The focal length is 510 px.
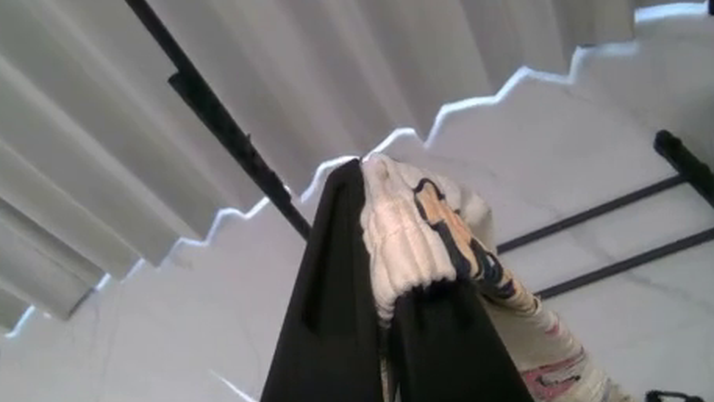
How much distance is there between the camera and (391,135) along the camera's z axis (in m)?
1.527

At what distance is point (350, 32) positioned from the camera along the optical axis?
1279mm

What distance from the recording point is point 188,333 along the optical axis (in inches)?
55.03

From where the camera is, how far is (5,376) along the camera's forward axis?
1.594m

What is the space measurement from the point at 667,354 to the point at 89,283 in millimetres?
1645

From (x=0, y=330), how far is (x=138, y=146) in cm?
98.8

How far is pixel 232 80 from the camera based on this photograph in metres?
1.294

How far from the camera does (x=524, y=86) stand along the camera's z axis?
145.7cm

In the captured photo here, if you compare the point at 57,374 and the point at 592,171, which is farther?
the point at 57,374

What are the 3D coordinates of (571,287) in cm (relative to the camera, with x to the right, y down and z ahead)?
(42.9, 17.3, 104.9)

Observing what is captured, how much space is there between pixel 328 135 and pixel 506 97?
521 mm

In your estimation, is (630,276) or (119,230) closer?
(630,276)

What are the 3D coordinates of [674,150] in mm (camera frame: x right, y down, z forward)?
(675, -107, 1116)

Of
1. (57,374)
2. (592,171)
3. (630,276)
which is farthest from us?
(57,374)

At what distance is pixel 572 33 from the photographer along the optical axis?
1375 millimetres

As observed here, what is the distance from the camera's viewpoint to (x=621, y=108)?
1.279m

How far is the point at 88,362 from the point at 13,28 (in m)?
0.971

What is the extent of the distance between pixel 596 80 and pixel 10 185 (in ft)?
5.351

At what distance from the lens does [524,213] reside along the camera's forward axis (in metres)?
1.208

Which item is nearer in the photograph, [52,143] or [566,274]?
[566,274]

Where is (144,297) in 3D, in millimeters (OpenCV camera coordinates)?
(-674, 309, 1565)

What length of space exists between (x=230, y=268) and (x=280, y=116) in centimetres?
47.2

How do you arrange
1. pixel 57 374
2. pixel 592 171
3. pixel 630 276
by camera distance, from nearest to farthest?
pixel 630 276 → pixel 592 171 → pixel 57 374
